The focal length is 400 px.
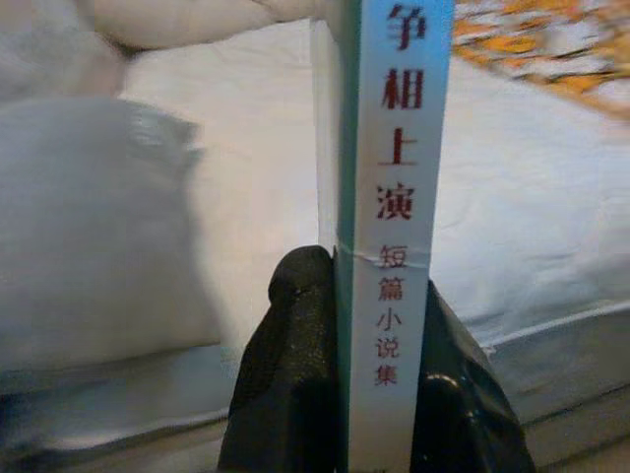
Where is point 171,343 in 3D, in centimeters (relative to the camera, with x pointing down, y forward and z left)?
(7.8, 29.6, 10.9)

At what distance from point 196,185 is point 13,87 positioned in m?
0.306

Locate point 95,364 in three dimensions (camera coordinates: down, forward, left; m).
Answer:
(0.089, 0.282, 0.158)

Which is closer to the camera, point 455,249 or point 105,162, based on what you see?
point 105,162

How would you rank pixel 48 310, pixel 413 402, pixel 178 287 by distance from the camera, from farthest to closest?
1. pixel 178 287
2. pixel 48 310
3. pixel 413 402

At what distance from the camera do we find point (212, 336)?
1.029 feet

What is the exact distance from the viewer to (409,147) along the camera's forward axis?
55 mm

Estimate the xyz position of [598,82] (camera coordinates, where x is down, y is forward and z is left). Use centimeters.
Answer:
(-24.1, 61.7, -43.3)

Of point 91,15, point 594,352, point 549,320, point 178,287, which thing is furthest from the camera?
point 91,15

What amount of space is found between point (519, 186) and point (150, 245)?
42.0 cm

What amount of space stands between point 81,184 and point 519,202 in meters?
0.452

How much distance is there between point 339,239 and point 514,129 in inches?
24.19

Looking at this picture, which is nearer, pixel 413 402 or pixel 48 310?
pixel 413 402

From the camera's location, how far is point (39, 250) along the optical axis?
0.273 meters

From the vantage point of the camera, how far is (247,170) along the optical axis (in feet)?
1.882

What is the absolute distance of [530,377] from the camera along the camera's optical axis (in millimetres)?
486

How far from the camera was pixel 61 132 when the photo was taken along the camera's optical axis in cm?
37.2

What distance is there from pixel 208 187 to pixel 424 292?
521 mm

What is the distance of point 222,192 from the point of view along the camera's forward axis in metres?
0.532

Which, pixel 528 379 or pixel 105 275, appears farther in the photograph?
pixel 528 379

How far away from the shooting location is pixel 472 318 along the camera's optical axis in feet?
1.328

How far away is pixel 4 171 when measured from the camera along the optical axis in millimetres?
309

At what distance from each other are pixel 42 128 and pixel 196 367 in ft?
0.867
